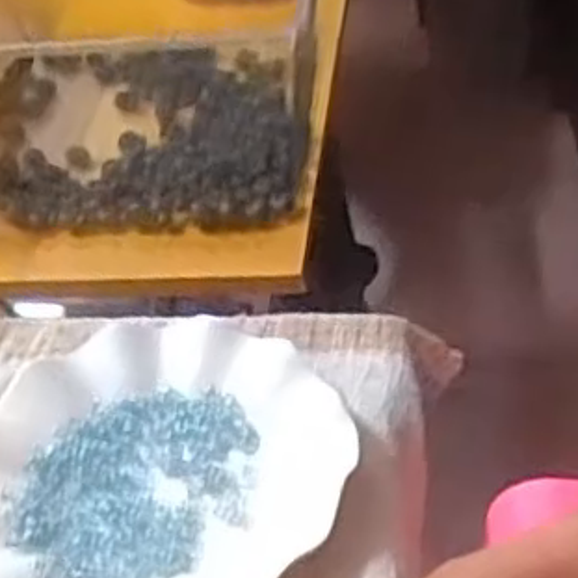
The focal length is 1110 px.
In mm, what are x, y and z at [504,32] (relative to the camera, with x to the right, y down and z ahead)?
(351, -418, 1786)

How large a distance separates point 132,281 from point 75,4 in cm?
42.8

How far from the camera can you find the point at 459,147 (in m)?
1.57

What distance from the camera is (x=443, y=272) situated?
1536 millimetres

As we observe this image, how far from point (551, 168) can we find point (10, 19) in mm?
818

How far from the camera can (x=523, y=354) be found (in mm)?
1521

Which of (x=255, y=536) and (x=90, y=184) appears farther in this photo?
(x=90, y=184)

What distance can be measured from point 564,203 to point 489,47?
399mm

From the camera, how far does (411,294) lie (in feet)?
5.01

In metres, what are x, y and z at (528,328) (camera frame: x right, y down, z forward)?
(0.329, 0.053, 1.522)

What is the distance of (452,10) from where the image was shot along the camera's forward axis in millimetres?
1774

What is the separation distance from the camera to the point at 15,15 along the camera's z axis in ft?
3.28

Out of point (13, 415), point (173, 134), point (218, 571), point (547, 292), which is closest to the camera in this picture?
point (218, 571)

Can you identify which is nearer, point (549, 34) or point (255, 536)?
point (255, 536)

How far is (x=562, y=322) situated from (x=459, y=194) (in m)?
0.23

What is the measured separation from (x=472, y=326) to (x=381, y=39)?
1.817 ft

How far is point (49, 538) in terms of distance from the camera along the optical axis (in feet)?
1.64

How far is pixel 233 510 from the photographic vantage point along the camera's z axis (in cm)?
51.1

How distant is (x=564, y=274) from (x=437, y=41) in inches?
19.74

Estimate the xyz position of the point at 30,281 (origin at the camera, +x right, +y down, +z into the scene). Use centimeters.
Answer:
(-15.8, -0.5, 68.0)

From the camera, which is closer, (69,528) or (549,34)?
(69,528)

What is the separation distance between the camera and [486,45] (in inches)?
71.14

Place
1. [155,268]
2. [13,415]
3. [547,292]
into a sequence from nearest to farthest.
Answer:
[13,415]
[155,268]
[547,292]
